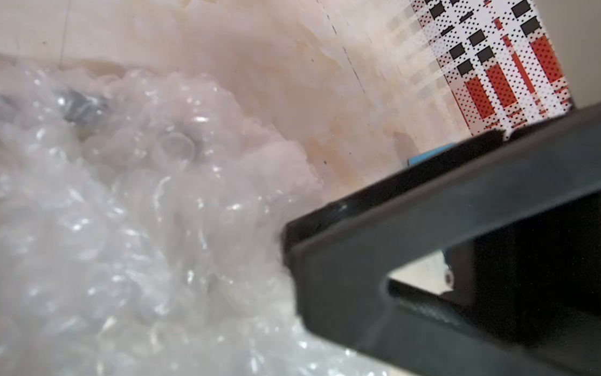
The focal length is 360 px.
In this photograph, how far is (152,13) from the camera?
0.156m

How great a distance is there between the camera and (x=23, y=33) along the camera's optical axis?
10.7 centimetres

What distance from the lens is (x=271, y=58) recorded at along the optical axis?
0.222 metres

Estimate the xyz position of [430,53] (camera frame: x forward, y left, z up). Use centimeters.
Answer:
(66.7, -22.4, 21.9)

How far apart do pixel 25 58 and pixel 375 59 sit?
0.341 m

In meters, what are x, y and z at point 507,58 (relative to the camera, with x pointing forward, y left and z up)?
(0.647, -0.343, 0.202)

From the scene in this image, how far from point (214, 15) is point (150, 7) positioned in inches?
1.70

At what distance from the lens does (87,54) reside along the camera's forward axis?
122 millimetres

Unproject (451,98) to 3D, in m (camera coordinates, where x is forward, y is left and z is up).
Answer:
(0.654, -0.256, 0.143)

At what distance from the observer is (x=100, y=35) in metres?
0.130

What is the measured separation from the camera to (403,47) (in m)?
0.519

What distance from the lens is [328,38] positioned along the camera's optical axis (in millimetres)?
307

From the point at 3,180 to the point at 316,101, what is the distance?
19.8cm

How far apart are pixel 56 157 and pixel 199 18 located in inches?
4.91

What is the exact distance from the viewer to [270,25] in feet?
0.781

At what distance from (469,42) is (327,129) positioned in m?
0.553

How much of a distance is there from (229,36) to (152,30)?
0.171 ft

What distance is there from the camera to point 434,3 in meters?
0.703
